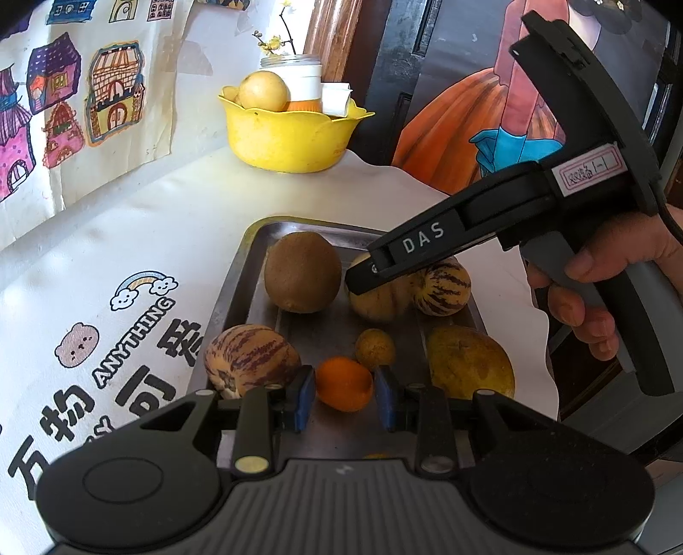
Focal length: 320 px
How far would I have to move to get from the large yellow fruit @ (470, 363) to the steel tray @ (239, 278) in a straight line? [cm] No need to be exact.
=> About 17 centimetres.
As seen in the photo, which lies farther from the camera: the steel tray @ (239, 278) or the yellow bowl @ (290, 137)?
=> The yellow bowl sits farther back.
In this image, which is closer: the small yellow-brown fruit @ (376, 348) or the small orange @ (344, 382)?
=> The small orange is closer.
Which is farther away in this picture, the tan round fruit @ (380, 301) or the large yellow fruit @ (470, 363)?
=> The tan round fruit, by depth.
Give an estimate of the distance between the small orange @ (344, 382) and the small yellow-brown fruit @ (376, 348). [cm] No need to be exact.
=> About 5 centimetres, straight-line.
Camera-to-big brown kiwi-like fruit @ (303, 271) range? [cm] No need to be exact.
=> Estimated at 21 centimetres.
